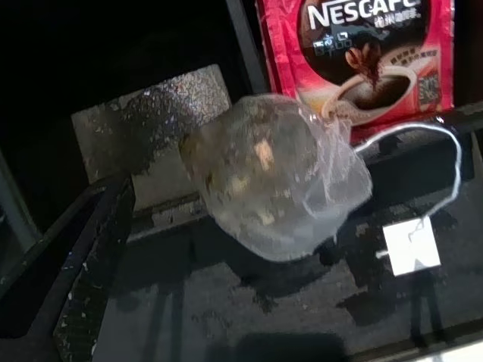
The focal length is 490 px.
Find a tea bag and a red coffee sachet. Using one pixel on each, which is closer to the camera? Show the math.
Tea bag: at (275, 176), depth ≈ 12.7 cm
Red coffee sachet: at (362, 26), depth ≈ 16.8 cm
Depths: 12.7 < 16.8
Closer: tea bag
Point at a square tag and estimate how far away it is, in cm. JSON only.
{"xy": [412, 245], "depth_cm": 21.2}
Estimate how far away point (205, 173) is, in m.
0.141
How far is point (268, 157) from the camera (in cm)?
12.7
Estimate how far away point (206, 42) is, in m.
0.201
